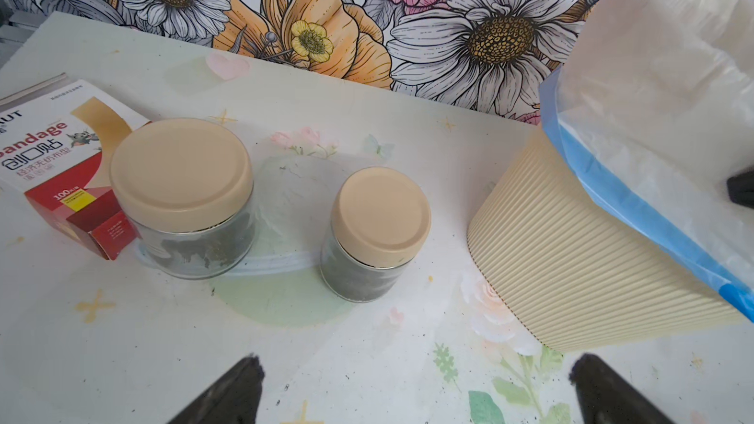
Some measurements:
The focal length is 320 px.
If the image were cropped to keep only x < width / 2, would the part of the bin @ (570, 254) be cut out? Yes.
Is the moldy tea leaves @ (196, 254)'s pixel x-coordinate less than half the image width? Yes.
